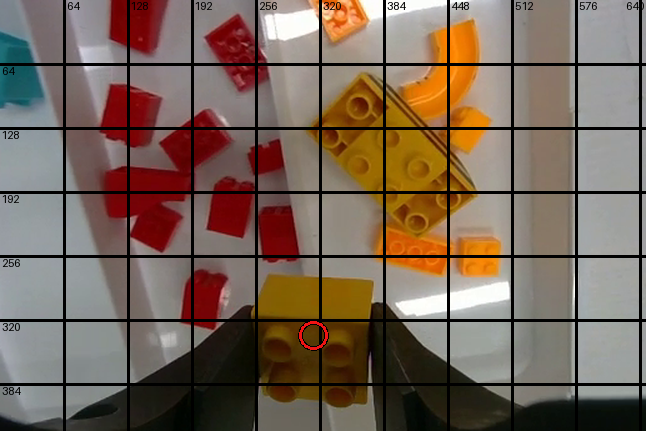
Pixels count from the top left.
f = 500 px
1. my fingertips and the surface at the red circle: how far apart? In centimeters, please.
1.8 cm
